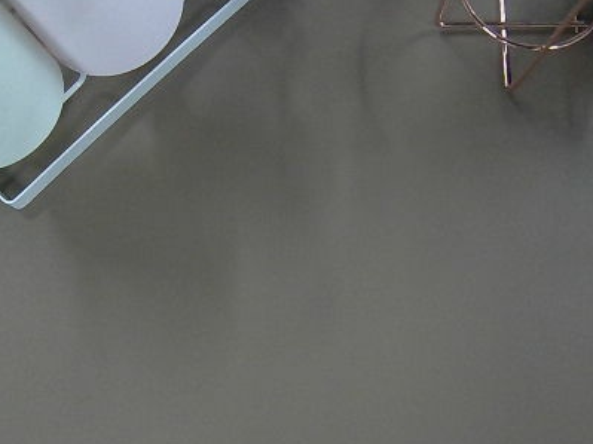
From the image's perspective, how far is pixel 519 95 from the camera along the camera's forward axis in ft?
1.400

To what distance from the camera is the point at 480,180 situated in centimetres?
41.5

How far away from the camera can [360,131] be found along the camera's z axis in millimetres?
422

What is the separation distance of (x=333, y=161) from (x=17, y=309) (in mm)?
204

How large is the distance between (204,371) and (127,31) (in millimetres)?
187

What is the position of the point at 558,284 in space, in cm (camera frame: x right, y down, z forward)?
(15.4, 3.7, 40.2)

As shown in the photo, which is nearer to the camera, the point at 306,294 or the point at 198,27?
the point at 306,294

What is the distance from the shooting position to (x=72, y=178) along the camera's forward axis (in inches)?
16.36

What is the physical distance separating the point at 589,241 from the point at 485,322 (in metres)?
0.080

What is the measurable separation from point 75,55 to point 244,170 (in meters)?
0.124

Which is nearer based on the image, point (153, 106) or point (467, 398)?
point (467, 398)

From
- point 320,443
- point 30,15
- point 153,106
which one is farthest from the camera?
point 153,106

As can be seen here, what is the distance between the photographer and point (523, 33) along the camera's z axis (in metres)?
0.435

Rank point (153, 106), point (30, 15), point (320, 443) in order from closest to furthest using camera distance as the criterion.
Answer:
point (30, 15)
point (320, 443)
point (153, 106)

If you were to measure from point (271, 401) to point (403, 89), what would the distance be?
0.203 meters

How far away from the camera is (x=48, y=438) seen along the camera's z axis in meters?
0.384

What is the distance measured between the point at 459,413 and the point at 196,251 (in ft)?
0.586

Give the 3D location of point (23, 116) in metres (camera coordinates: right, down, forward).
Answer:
(-0.121, -0.047, 0.314)

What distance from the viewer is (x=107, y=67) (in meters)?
0.335

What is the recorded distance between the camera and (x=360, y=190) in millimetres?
414

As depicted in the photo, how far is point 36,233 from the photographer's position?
1.341 feet

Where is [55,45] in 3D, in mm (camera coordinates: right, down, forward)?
(-108, -79, 320)

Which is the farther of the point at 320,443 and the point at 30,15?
the point at 320,443
